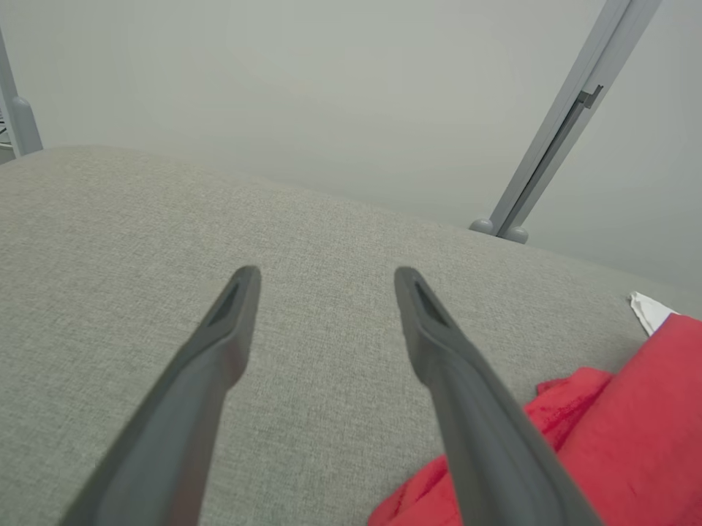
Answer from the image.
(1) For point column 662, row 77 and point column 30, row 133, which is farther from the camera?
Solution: point column 30, row 133
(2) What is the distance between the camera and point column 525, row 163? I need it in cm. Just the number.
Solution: 60.6
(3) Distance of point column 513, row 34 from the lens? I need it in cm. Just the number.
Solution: 49.5
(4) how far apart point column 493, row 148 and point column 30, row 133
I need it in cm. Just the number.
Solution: 95.4
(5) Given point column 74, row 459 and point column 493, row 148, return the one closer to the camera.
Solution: point column 74, row 459
